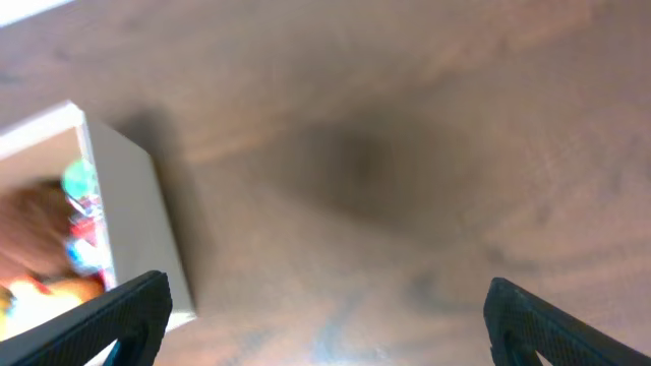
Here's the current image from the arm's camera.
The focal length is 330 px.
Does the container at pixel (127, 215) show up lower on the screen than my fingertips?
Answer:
No
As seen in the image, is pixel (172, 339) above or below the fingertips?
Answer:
Below
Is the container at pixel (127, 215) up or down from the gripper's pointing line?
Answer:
Down
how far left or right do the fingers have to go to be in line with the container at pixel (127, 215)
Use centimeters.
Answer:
16.0 cm to the left
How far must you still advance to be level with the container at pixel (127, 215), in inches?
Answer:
Approx. 6.3 in
